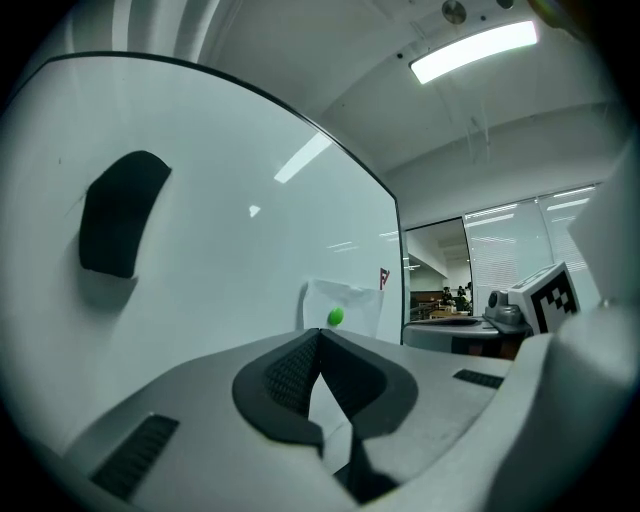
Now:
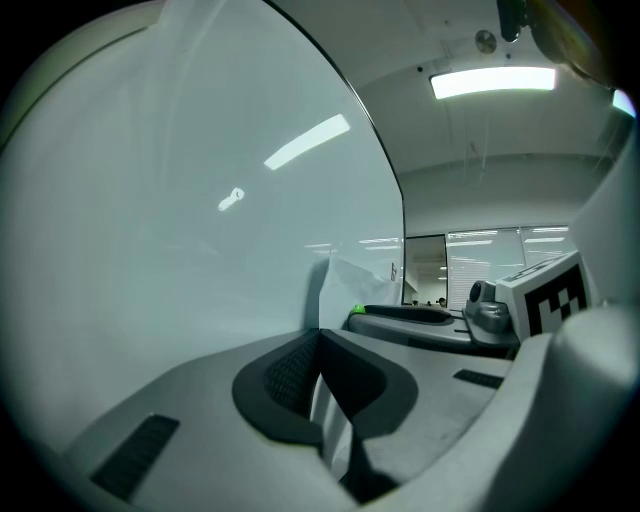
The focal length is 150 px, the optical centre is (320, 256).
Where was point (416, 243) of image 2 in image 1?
[434, 229]
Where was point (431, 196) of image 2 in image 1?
[441, 179]
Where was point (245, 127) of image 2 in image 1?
[250, 237]
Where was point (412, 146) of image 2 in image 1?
[411, 133]
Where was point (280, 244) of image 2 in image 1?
[279, 286]
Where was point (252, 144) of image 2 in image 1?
[255, 244]
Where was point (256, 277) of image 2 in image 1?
[270, 302]
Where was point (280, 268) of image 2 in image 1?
[280, 296]
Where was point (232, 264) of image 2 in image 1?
[260, 299]
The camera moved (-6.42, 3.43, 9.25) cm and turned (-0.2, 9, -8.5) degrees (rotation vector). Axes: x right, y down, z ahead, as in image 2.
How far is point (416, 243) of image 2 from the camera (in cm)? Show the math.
Match in image 1: (434, 229)
Lens distortion: too large to triangulate
Depth by eye ≈ 236.5 cm
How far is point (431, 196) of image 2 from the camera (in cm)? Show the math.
Match in image 1: (441, 179)
Lens distortion: too large to triangulate
Depth by eye ≈ 220.8 cm
